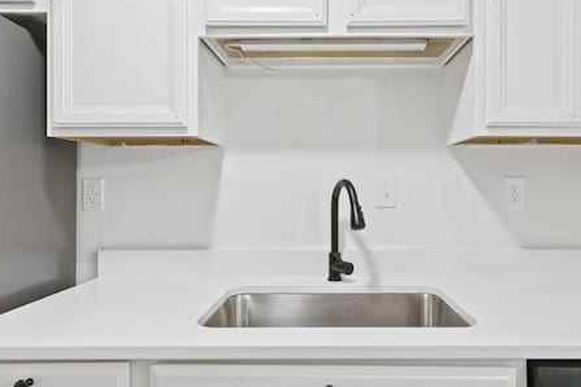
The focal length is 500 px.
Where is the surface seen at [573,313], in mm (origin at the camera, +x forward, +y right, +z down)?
(1266, 741, 315)

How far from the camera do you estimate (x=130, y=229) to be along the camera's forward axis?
187cm

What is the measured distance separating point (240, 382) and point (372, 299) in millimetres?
711

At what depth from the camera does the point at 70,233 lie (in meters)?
1.84

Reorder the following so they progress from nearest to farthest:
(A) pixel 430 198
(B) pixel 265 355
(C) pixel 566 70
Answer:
1. (B) pixel 265 355
2. (C) pixel 566 70
3. (A) pixel 430 198

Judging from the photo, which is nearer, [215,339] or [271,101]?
[215,339]

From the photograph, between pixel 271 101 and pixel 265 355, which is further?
pixel 271 101

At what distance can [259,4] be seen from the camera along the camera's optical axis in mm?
1450

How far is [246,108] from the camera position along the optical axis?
1835mm

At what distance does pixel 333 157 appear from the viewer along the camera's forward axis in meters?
1.82

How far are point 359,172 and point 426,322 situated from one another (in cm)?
57

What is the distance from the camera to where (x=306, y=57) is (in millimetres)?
1743

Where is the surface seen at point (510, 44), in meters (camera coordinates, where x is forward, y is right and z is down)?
(1.40, 0.63, -0.43)

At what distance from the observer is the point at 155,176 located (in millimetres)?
1860

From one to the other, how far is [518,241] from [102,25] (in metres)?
1.54

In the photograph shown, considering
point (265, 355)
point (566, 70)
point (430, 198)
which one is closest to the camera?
point (265, 355)

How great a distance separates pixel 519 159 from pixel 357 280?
729 millimetres

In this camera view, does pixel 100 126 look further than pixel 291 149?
No

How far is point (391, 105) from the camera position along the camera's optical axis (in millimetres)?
1801

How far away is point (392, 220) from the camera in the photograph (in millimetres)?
1803

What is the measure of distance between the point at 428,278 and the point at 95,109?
1207mm

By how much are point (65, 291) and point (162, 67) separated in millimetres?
778

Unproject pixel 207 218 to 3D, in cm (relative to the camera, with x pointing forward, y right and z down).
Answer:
(185, -30, 9)
